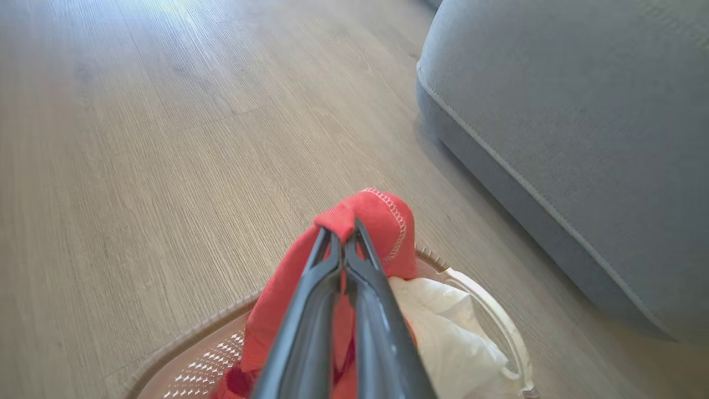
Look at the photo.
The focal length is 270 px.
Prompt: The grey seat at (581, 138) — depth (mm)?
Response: 305 millimeters

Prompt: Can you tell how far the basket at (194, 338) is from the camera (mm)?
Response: 198 millimeters

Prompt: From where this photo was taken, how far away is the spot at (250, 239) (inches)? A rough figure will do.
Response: 16 inches

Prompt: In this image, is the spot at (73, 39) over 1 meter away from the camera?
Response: nope

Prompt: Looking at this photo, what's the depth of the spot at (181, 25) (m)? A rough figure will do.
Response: 0.61 meters

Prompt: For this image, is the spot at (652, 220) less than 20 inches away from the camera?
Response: yep

